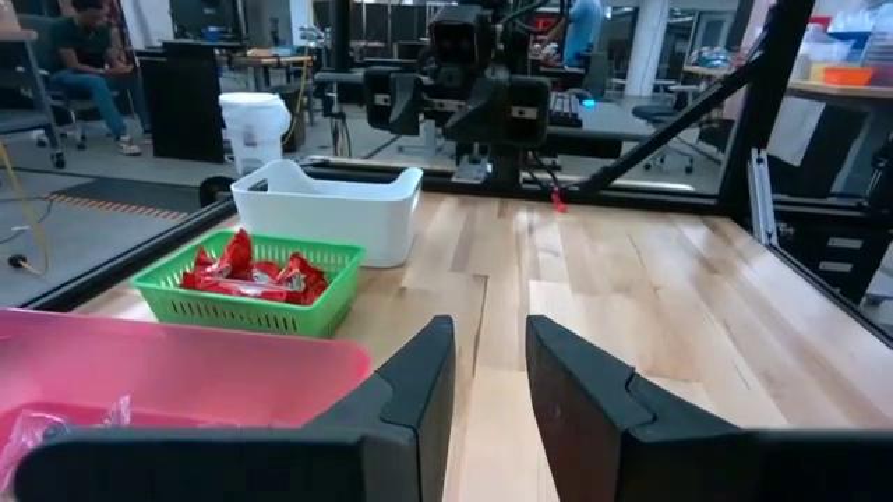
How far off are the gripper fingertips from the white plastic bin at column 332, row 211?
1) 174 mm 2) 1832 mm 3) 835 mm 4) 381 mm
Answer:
4) 381 mm
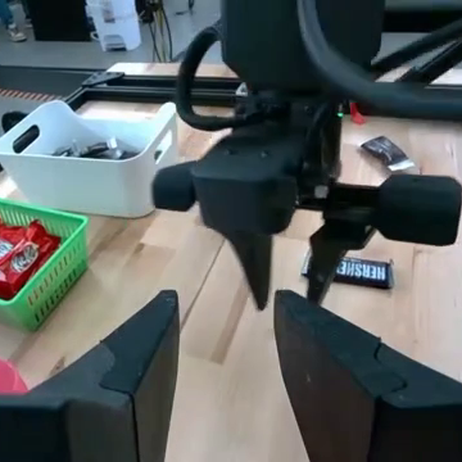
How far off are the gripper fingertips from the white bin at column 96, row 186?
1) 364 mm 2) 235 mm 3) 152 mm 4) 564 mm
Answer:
1) 364 mm
